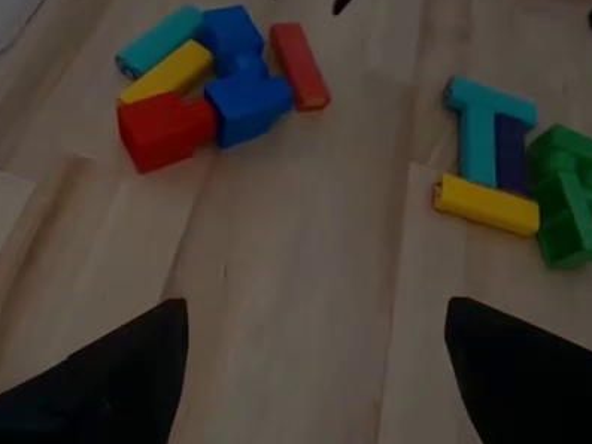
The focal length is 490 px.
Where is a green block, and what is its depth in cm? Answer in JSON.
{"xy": [579, 167], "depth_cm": 36.4}
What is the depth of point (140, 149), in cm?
28.6
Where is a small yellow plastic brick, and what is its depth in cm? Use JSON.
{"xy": [470, 200], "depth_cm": 34.1}
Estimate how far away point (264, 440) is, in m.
0.259
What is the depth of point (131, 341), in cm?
8.1
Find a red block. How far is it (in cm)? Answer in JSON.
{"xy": [287, 36], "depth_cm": 37.1}
